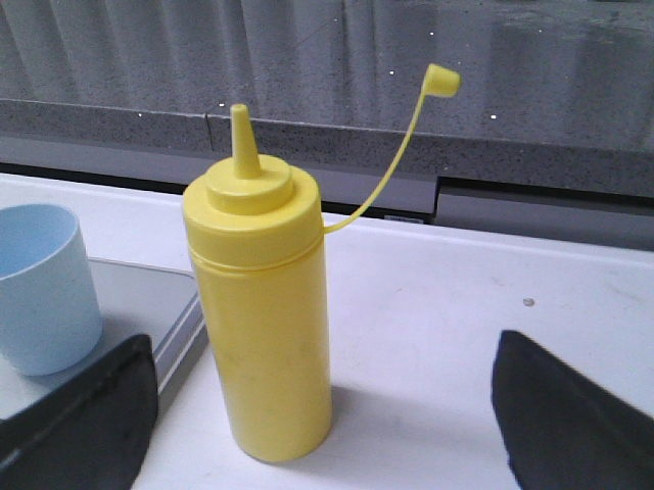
Q: Tell me the depth offset from the spot at pixel [436, 360] to the spot at pixel [359, 80]. (Unit: cm) Tell me briefly.
A: Around 21.0 cm, I think.
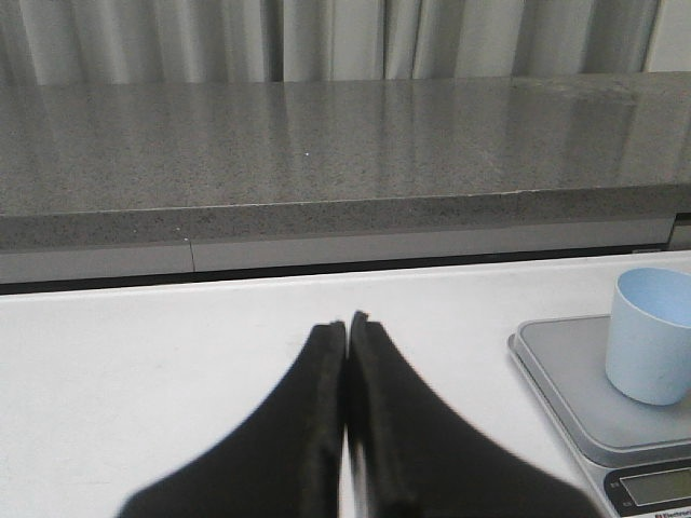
Q: Tell me the depth offset from the spot at pixel [286, 344] to the spot at pixel [542, 58]. (Unit: cm) Tell me briefly.
A: Around 70.5 cm, I think.
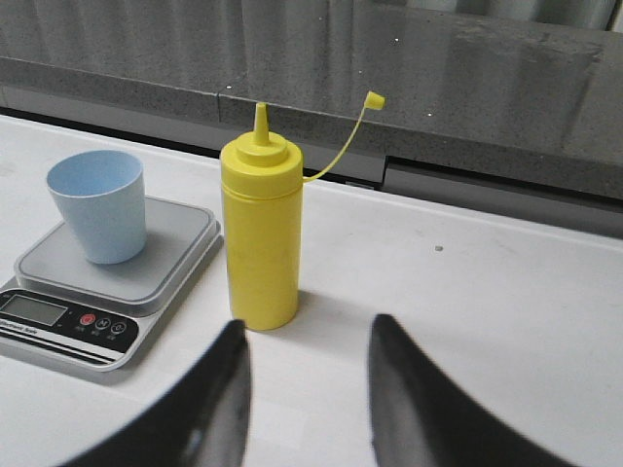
Q: Tell me the depth offset from the spot at pixel [270, 149] to the spot at pixel [304, 152]. (Unit: cm) Tell me briefly.
A: Around 28.9 cm, I think.
